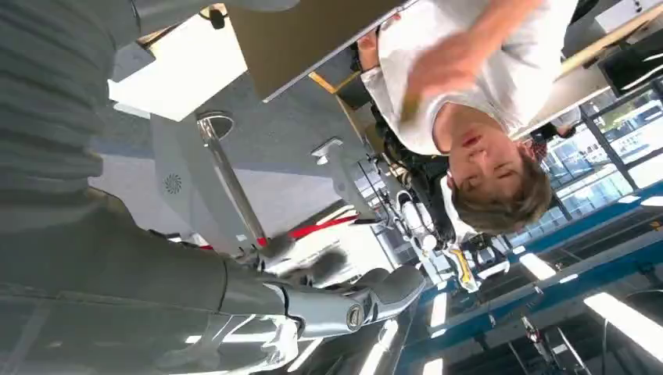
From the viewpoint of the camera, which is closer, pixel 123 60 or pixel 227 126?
pixel 123 60

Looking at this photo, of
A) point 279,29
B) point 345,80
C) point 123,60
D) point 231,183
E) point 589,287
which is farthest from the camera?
point 589,287

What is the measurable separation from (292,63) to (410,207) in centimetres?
178.8

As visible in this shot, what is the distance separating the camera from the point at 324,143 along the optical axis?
11.676 feet

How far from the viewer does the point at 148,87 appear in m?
0.540

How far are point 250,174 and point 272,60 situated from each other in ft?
10.348

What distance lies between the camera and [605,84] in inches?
95.63

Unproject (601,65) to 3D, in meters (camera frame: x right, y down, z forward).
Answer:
(1.980, -0.919, 2.458)

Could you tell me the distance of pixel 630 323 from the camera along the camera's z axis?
225.9 cm

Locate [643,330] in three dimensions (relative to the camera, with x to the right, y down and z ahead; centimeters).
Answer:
(199.6, 90.2, 215.0)

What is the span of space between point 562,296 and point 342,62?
126.84 inches

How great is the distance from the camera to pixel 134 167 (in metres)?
2.181

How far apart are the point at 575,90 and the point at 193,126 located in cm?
268.0

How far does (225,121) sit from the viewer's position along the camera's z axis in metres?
2.225

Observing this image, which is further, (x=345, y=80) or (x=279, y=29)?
(x=345, y=80)

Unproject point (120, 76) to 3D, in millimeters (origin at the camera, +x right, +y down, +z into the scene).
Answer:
(-300, -162, 476)

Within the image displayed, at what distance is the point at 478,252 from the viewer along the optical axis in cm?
197.2

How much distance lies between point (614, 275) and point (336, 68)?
331.6 centimetres

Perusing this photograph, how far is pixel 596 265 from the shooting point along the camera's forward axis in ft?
10.829

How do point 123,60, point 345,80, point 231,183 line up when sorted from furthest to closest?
point 345,80 → point 231,183 → point 123,60

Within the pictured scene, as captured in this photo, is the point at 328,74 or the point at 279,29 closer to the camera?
the point at 279,29

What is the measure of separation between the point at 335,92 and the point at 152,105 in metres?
2.120

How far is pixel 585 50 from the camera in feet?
7.131
